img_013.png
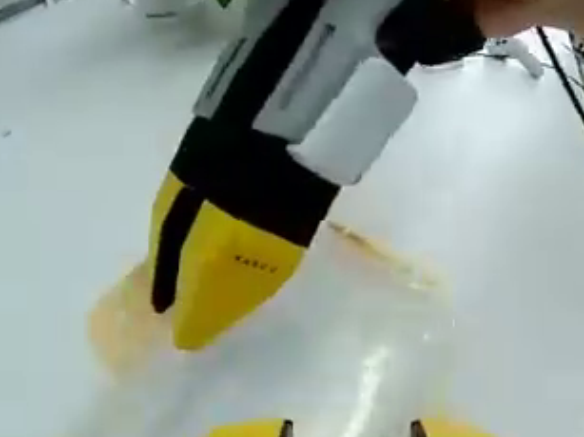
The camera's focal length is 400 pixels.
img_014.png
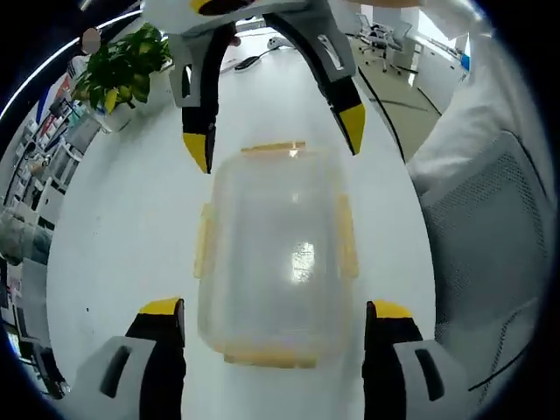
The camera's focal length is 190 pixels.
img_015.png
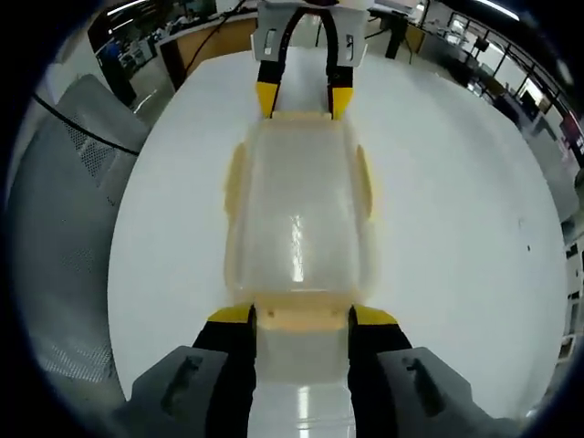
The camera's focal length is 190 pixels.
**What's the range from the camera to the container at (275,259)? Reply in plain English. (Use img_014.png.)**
The camera is separated from the container at (275,259) by 19.3 cm.

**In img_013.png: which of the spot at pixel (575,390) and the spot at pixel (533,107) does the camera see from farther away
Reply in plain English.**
Of the spot at pixel (575,390) and the spot at pixel (533,107), the more distant from the viewpoint is the spot at pixel (533,107).

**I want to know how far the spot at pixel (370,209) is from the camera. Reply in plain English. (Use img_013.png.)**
From where the picture was taken, the spot at pixel (370,209) is about 31.4 cm away.

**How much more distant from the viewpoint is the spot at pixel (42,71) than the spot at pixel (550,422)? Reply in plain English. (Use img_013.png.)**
Seen from the camera, the spot at pixel (42,71) lies further off than the spot at pixel (550,422) by about 30.4 cm.

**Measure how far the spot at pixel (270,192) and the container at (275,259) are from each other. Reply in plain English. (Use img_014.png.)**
The actual distance between the spot at pixel (270,192) and the container at (275,259) is close to 8.3 cm.

